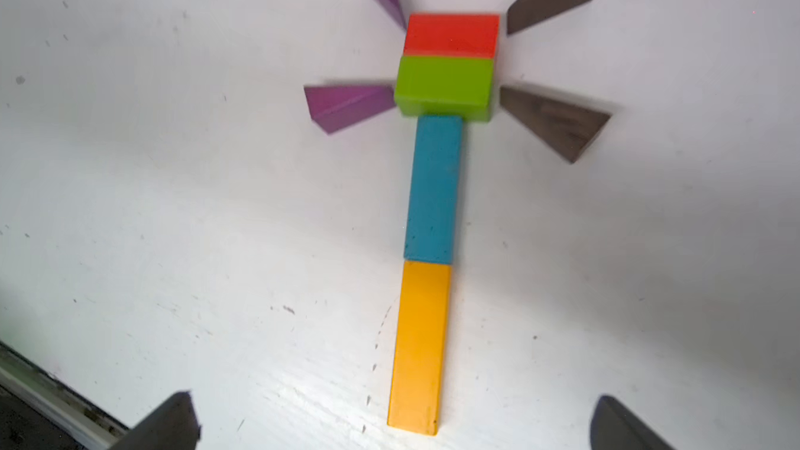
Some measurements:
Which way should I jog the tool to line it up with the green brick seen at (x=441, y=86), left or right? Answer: Right
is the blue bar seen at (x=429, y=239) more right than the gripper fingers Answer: Yes
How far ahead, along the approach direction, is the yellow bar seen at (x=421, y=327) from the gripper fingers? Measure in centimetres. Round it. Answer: Approximately 12 centimetres
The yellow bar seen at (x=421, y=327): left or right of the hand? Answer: Right
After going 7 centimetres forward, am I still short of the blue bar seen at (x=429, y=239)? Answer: Yes
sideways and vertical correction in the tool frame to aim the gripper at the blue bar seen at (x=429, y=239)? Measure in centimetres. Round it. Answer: Right by 3 centimetres, down by 5 centimetres
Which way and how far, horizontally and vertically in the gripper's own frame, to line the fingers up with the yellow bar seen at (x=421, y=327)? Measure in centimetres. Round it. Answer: Right by 2 centimetres, down by 9 centimetres
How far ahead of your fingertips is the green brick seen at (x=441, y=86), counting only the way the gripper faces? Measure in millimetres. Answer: Approximately 192 millimetres
